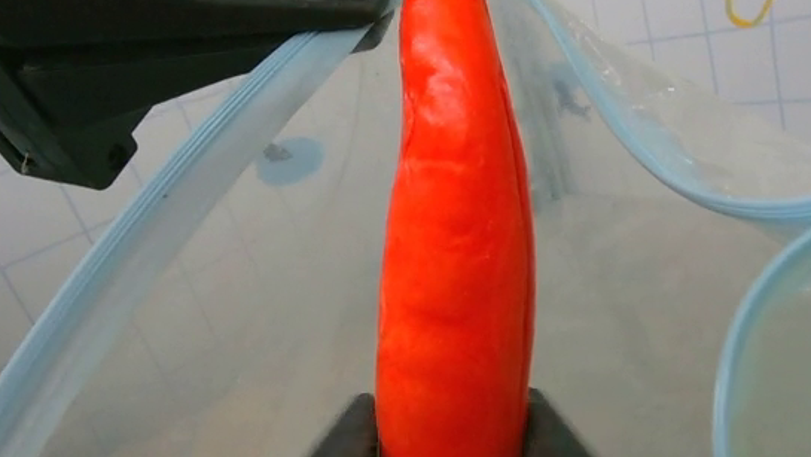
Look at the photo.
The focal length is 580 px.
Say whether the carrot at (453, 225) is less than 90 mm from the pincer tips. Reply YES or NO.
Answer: YES
